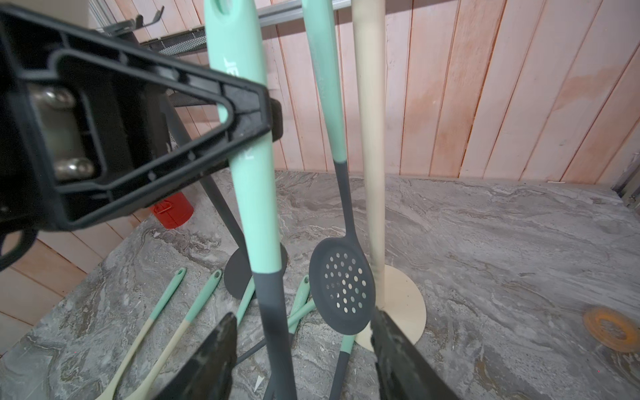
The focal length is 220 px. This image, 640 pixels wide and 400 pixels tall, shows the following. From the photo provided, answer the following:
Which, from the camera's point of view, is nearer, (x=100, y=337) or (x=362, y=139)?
(x=362, y=139)

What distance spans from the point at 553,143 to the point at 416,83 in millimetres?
293

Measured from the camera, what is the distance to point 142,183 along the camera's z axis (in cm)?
8.7

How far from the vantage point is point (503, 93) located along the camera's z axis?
1.435 ft

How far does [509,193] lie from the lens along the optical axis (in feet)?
1.592

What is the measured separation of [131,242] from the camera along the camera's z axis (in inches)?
25.58

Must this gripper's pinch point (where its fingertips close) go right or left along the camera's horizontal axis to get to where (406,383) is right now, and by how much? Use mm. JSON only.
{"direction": "right", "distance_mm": 29}

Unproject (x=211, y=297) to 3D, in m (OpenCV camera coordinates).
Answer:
(-0.198, 0.193, 0.464)

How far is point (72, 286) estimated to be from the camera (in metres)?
0.599

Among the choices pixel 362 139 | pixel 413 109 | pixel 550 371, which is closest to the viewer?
pixel 362 139

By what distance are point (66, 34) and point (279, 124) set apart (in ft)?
0.237

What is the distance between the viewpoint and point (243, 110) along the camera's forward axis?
82 millimetres

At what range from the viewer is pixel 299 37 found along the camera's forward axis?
515mm

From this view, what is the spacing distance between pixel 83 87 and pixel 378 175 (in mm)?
186

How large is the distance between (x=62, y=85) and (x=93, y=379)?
54.9 centimetres

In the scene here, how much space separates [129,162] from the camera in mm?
90

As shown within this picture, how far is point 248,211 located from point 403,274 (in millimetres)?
390

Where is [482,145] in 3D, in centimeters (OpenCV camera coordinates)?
(39.7, -11.0, 50.2)

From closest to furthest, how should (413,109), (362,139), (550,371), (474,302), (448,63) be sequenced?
1. (362,139)
2. (550,371)
3. (474,302)
4. (448,63)
5. (413,109)

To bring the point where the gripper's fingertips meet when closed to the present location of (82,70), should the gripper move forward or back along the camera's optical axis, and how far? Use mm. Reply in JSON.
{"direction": "back", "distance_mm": 19}

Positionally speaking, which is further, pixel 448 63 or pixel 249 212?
pixel 448 63

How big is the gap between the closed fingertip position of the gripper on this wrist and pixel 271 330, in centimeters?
2.7

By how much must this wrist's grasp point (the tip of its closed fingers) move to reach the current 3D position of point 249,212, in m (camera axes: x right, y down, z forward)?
(-0.026, -0.044, 0.003)

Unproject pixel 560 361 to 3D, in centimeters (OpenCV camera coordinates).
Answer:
(32.5, 19.6, 28.7)

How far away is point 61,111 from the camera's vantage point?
7.6 centimetres

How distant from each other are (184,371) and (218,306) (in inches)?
17.28

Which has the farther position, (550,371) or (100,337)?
(100,337)
